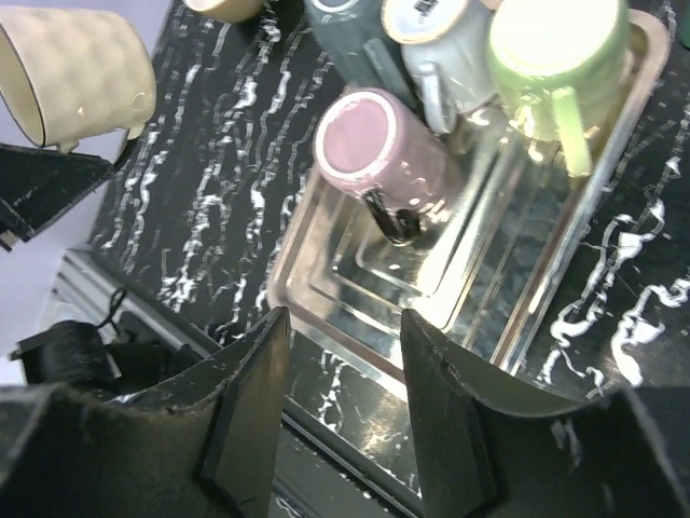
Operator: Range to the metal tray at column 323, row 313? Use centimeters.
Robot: 42.5
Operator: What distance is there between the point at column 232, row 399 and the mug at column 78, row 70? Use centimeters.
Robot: 29.4
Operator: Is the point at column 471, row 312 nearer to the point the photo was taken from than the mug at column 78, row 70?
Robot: No
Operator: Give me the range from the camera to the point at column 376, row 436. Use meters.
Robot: 0.382
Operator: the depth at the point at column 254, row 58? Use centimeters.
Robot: 52.3
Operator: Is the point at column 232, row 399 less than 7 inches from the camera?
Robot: Yes
